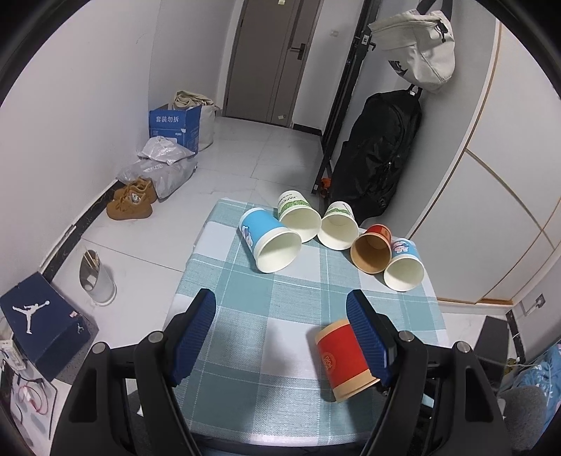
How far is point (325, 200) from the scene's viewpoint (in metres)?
1.235

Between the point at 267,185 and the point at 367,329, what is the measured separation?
127.0 centimetres

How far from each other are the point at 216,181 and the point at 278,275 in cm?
105.5

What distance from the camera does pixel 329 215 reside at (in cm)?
35.0

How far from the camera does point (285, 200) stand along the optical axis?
0.365 metres

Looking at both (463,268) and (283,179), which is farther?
(283,179)

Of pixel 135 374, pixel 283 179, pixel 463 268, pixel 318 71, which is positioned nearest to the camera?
pixel 135 374

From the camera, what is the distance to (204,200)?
106.5cm

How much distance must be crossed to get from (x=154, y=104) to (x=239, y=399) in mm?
1558

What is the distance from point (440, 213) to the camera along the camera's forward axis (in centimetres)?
46.0

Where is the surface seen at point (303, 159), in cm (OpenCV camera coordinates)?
(19.5, -67.0, 172.2)

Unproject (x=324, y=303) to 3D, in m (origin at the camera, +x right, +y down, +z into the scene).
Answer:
(0.063, 0.090, 0.292)

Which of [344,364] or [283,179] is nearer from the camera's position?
[344,364]

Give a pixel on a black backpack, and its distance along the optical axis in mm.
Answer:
[375, 158], 532 mm

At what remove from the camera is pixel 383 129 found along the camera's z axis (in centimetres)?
48.2

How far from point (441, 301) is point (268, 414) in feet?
3.150

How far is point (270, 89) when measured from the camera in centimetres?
205.1

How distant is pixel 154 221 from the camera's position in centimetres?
88.8
